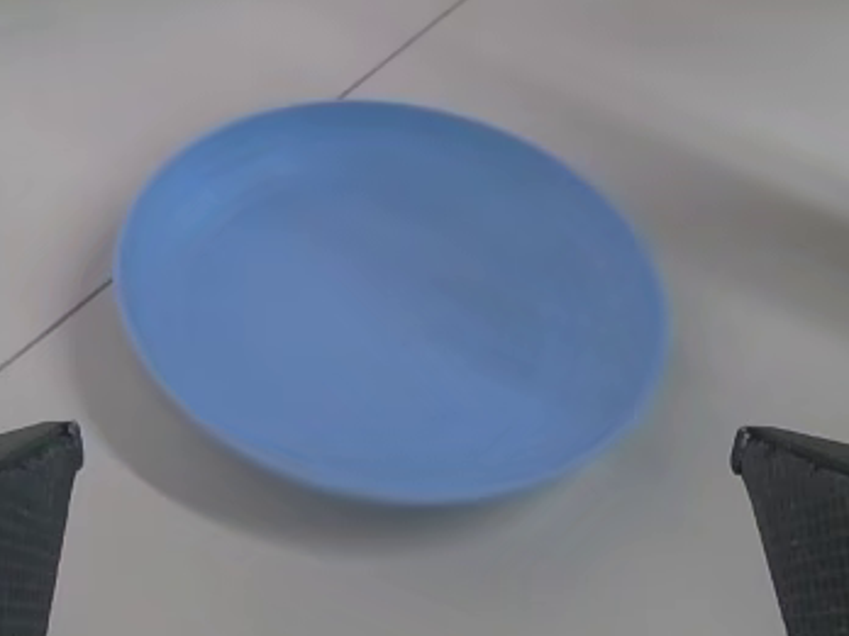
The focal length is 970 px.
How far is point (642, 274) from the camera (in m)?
0.352
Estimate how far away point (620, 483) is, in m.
0.318
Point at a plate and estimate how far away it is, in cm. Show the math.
Location: (384, 296)
Opposite edges: (122, 236), (660, 370)
Size in pixels = sqrt((660 - 122)^2 + (370 - 236)^2) = 554 px
Real size: about 19.0 cm
Depth = focal length * real size / size in pixels = 970 * 19.0 / 554 = 33.3 cm
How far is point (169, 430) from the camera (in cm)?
31.7
